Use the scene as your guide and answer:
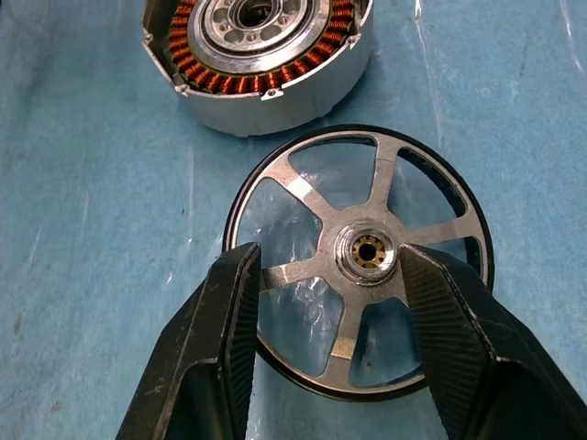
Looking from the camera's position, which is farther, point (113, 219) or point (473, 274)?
point (113, 219)

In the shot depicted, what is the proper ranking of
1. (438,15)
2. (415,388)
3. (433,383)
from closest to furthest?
(433,383) < (415,388) < (438,15)

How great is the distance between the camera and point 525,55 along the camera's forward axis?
0.15m

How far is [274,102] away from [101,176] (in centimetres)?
8.7

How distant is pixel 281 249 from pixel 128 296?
6.1 cm

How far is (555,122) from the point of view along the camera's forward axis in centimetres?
13.7

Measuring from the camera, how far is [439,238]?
106mm

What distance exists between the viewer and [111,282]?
139 mm

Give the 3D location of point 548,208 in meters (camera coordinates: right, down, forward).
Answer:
(0.091, -0.004, 0.126)

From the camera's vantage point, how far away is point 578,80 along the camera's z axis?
0.14 meters

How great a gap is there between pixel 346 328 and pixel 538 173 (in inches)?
3.67

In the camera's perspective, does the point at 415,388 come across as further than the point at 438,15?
No

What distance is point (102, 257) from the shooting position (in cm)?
14.4

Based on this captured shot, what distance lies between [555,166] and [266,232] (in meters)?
0.11

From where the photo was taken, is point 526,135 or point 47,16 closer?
point 526,135

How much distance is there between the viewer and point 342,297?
10.5cm

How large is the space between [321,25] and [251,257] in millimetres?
99

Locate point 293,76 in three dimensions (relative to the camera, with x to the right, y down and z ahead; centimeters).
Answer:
(0.1, -5.3, 13.2)

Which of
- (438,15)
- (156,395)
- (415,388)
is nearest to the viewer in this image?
(156,395)

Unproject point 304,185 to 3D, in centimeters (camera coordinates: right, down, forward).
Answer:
(0.5, -1.1, 11.5)

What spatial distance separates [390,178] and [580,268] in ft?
0.24

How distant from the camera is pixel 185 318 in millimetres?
69

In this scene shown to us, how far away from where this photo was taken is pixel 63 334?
0.445ft
